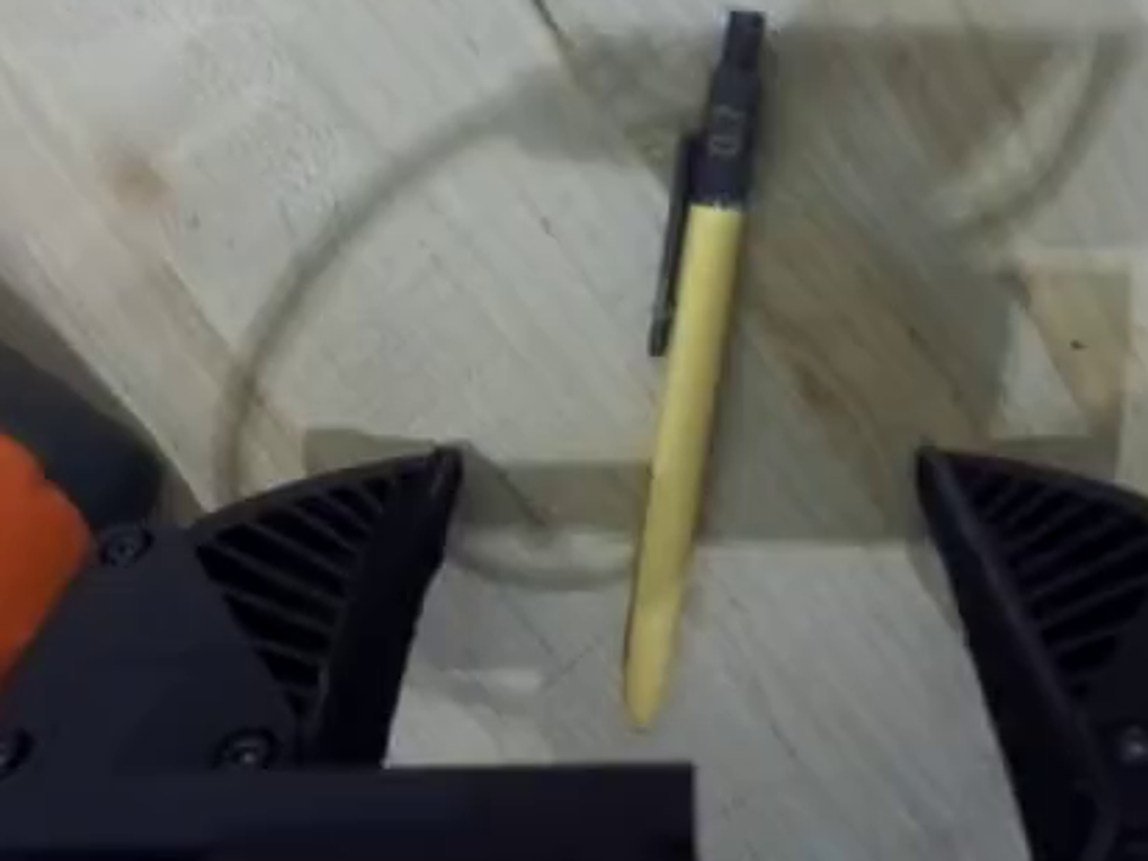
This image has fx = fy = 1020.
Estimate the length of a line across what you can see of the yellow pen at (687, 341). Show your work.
Actual size ≈ 14.6 cm
Edges: (629, 715), (739, 13)
Size in pixels = √((739 − 629)² + (715 − 13)²) = 711 px
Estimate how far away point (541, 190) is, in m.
0.20
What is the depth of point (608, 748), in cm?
23.1
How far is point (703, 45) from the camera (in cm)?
18.9
